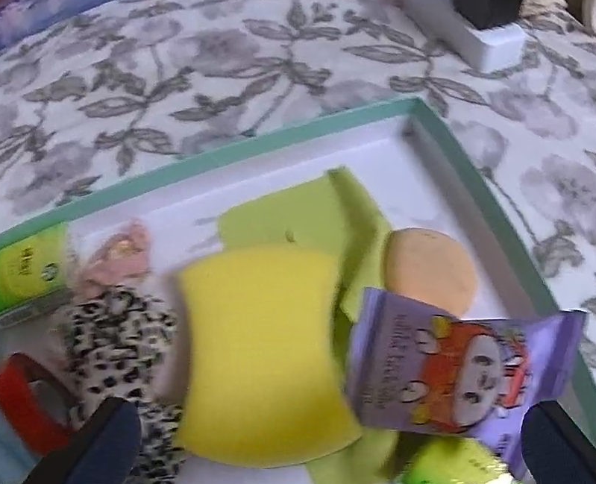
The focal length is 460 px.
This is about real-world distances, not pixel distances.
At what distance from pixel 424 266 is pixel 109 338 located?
0.15 metres

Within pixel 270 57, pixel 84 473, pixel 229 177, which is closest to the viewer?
pixel 84 473

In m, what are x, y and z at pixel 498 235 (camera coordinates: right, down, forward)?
(0.104, -0.004, 0.223)

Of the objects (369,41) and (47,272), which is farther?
(369,41)

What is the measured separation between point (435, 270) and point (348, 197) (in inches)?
2.71

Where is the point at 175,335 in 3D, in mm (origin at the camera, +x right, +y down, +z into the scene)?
(-59, 44, 212)

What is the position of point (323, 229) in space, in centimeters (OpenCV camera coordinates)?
(1.4, -0.7, 24.9)

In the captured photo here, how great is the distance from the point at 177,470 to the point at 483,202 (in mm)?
203

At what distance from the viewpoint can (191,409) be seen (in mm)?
179

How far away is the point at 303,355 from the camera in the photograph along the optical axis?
0.18 meters

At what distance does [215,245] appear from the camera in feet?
0.83

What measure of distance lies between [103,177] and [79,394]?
174mm

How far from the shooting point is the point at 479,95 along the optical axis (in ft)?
1.00

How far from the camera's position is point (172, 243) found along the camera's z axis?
0.846ft

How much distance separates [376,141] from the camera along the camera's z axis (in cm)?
28.1

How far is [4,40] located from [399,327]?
53.1cm

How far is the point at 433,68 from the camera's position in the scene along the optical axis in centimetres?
32.1

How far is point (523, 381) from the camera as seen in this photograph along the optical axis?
0.14 meters

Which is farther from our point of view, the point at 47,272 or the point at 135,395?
the point at 47,272

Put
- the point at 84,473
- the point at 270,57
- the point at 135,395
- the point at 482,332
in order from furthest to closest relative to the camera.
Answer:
the point at 270,57 → the point at 135,395 → the point at 482,332 → the point at 84,473

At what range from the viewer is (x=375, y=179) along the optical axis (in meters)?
0.27

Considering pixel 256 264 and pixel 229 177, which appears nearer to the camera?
pixel 256 264

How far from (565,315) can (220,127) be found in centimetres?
24.5
